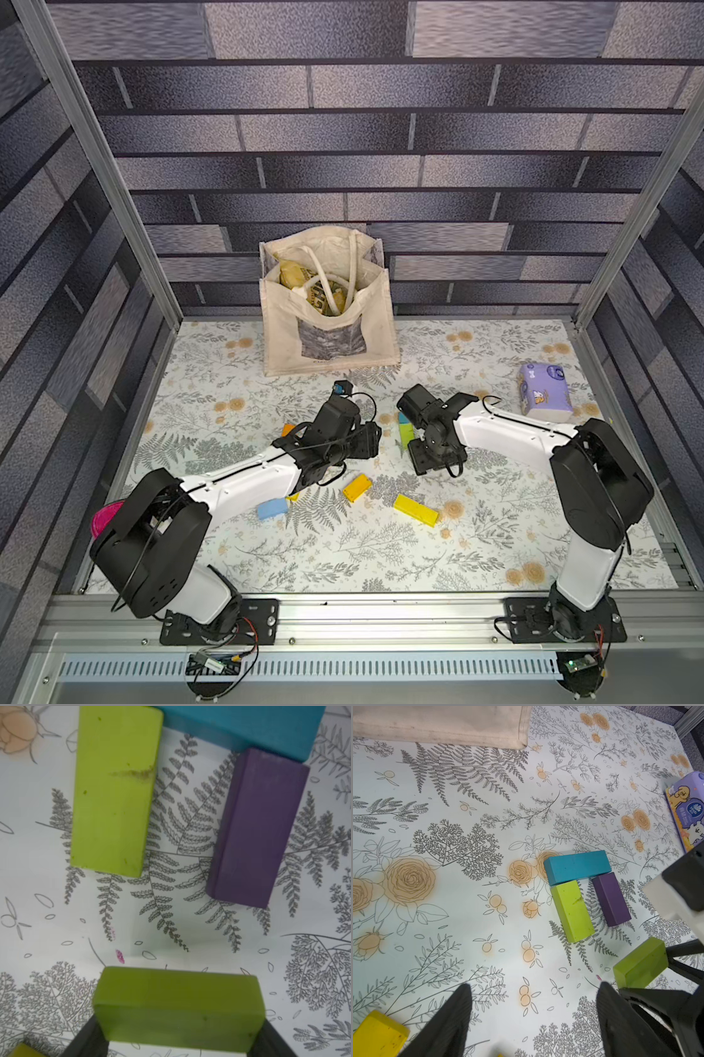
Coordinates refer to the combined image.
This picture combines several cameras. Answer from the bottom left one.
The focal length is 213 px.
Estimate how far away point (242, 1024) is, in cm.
7.5
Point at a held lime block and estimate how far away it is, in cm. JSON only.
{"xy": [179, 1001], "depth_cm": 7.4}
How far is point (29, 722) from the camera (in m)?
0.087
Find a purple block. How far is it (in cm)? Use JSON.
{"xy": [254, 827], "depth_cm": 9.2}
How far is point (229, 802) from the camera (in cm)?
9.5
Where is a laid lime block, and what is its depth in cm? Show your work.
Location: (115, 791)
Opposite edges: (74, 786), (152, 792)
Span in the image = √((152 - 74)² + (792 - 786)²) = 78 px
True span ≈ 3.0 cm
Depth = focal length · true span / span in the image = 213 · 3.0 / 78 = 8.2 cm
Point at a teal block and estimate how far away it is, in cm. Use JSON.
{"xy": [244, 725], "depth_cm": 8.3}
